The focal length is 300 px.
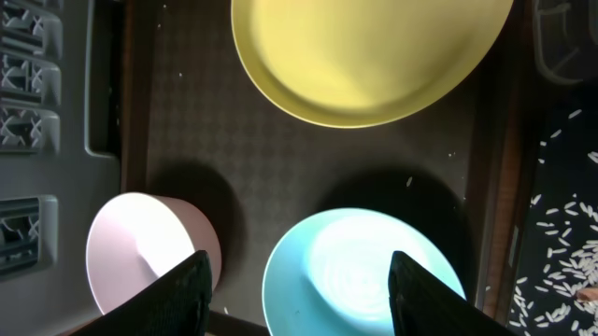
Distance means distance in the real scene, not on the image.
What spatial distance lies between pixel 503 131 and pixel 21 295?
1.219 feet

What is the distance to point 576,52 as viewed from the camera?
0.17m

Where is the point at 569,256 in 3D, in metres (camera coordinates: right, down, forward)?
(0.161, 0.053, 0.178)

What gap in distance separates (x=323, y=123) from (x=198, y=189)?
13.1cm

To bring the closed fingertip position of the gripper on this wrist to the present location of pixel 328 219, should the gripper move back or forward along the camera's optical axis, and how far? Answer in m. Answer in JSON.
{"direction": "forward", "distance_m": 0.107}

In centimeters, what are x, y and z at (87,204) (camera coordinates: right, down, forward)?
(-19.3, 3.5, 27.8)

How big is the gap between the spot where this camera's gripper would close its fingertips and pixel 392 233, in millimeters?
130

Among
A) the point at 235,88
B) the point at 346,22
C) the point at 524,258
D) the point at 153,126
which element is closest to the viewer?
the point at 524,258

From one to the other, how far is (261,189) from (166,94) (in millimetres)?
128

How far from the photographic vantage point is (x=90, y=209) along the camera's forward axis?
28.0 centimetres

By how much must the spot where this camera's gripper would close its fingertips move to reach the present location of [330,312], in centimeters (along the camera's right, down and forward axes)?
(2.6, 7.4, 13.1)

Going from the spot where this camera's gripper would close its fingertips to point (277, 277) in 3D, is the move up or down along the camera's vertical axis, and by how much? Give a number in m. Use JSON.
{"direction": "down", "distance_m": 0.040}

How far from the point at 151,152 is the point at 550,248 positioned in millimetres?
316

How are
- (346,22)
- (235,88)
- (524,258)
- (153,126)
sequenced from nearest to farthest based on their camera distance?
(524,258)
(346,22)
(235,88)
(153,126)

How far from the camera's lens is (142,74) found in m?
0.29

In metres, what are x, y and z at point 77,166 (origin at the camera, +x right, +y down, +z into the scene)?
(-0.195, 0.000, 0.267)

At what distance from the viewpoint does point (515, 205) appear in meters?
0.19

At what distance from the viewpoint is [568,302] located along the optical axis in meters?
0.18

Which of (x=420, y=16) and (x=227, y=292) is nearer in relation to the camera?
(x=420, y=16)

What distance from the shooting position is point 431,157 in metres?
0.20

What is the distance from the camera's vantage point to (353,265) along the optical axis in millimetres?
220

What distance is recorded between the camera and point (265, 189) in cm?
24.6

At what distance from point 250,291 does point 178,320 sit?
7.65 inches

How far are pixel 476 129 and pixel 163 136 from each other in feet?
0.84

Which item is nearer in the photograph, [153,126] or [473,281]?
[473,281]

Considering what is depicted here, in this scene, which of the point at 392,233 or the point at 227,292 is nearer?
the point at 392,233

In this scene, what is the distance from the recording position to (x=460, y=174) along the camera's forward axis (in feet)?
0.64
